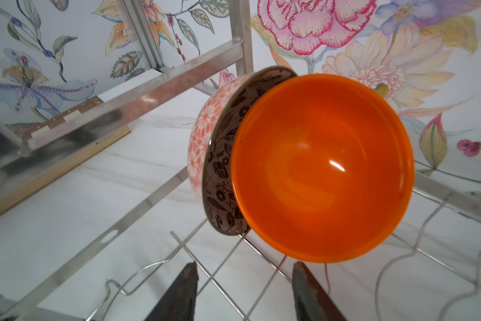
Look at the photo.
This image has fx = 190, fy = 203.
From the fingertips, how far forward (along the gripper axis) is the glossy orange bowl at [323, 158]? 6.8 cm.
Relative to the claw's center line in the wrist camera, how far up or down is the glossy orange bowl at [323, 158]? Up 2.8 cm.
Say the move that gets the fingers lined up with the floral bowl at [227, 105]. Left 0.9 cm and up 7.0 cm.
How far ahead, along the approach direction, is the floral bowl at [227, 105] from the gripper fingers? 3.4 cm.
how far sideways is the glossy orange bowl at [323, 158] from the tool tip Right 5.8 cm.
